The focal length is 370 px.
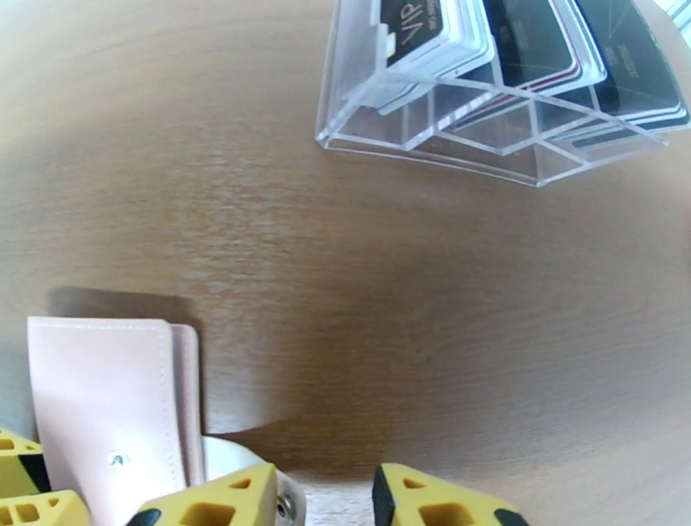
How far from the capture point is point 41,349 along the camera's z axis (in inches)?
4.24

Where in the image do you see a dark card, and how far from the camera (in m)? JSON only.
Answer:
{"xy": [405, 38], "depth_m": 0.091}

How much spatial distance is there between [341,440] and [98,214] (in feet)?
0.44

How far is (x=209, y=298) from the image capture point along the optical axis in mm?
126

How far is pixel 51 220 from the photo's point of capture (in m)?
0.12

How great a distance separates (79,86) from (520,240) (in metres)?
0.23

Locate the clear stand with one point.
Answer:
(432,130)

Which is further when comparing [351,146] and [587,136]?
[351,146]

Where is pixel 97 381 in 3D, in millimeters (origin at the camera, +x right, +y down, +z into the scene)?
(-90, 35, 109)

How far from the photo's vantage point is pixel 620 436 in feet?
0.42

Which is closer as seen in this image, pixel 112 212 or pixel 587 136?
pixel 587 136

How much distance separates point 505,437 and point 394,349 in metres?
0.06

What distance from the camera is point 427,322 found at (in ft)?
0.42

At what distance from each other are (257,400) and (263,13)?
0.17m

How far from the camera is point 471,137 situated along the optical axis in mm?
130

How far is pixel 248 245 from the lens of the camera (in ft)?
0.42

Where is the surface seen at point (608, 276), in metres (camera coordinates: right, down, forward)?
(0.126, -0.005, 0.135)

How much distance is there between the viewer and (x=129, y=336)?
0.11 metres
